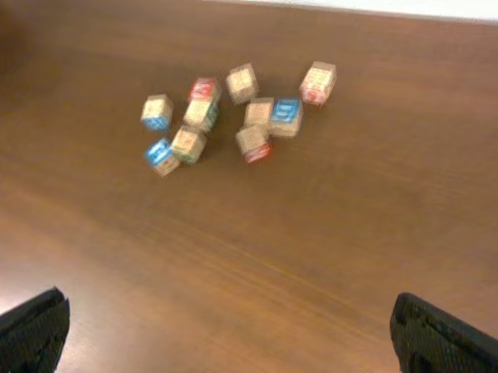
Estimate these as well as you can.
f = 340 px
> Say the depth of the block at <161, 159>.
Somewhere near 444 mm.
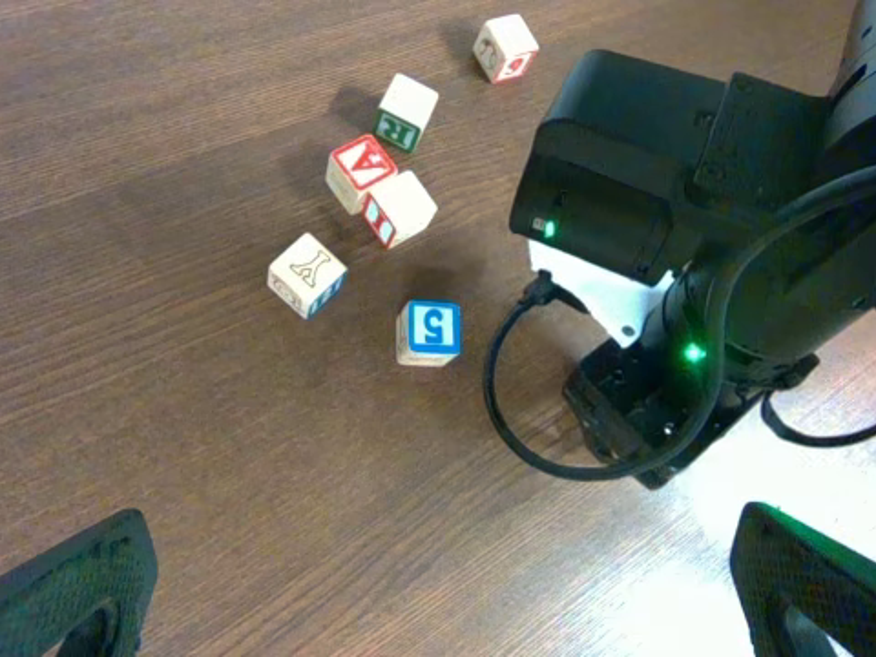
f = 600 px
> Say the depth of the block at <305, 272>.
Somewhere near 318 mm.
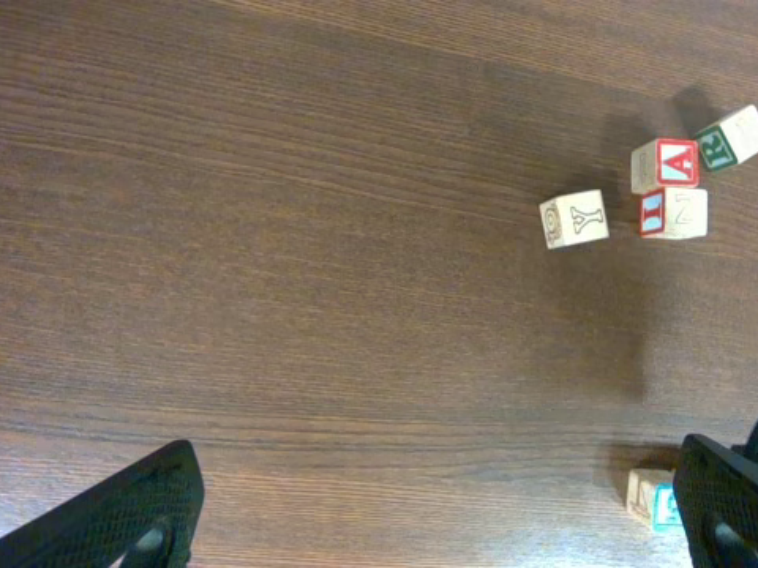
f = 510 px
> Say the depth of the green-printed block at <716, 149>.
Somewhere near 348 mm.
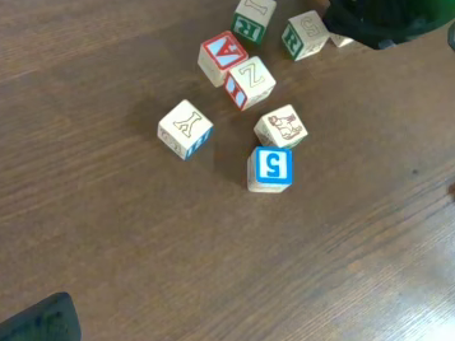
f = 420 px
> Say the depth of the green-printed block at <249, 28>.
Somewhere near 372 mm.
